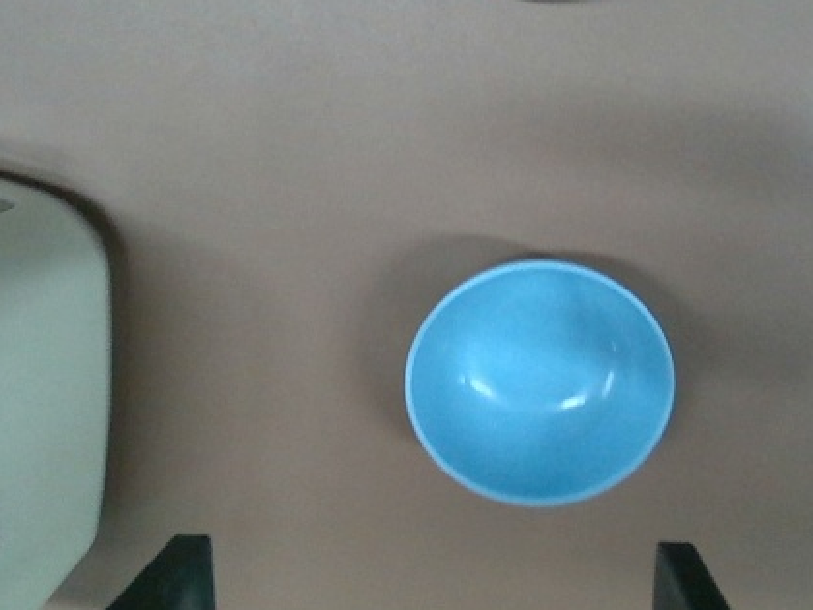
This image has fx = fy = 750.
Input: the blue bowl how wide
A: 16.9 inches B: 9.4 inches C: 5.2 inches
Output: C
Input: The blue bowl — depth?
A: 9.3 inches B: 5.2 inches C: 29.7 inches D: 16.6 inches
Output: D
